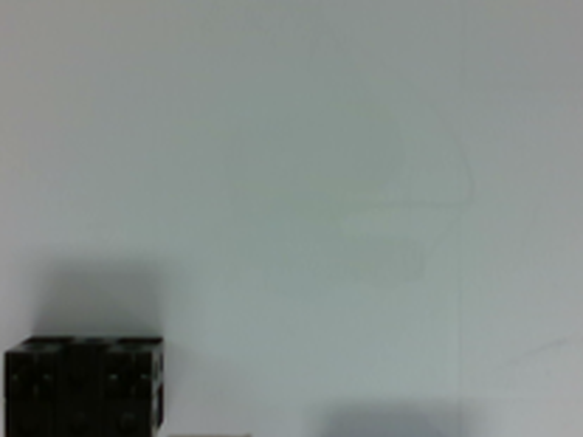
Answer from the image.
Query: Give me the range from the camera to the spot at [370, 204]. (in inches) Digits only.
Result: 15.0
Query: Give me the range from the camera to the spot at [60, 80]. (in inches) Digits only.
Result: 14.8
Query: Give me the range from the camera to the spot at [387, 12]. (in inches) Digits only.
Result: 14.9
